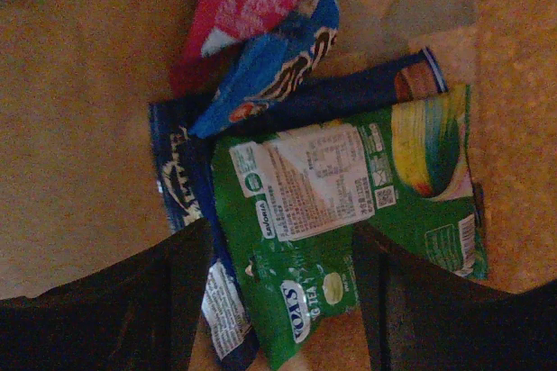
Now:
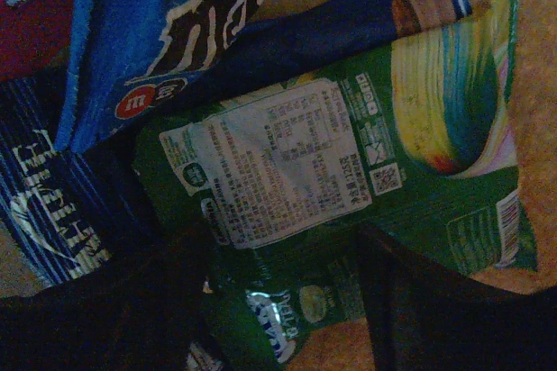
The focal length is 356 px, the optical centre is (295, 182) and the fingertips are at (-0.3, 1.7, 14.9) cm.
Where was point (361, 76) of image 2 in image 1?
[372, 125]
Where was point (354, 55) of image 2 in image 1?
[368, 111]
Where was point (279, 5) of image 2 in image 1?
[323, 72]
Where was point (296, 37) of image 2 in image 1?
[331, 94]
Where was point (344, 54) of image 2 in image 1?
[361, 109]
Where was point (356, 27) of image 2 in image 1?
[370, 92]
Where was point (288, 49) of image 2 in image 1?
[324, 102]
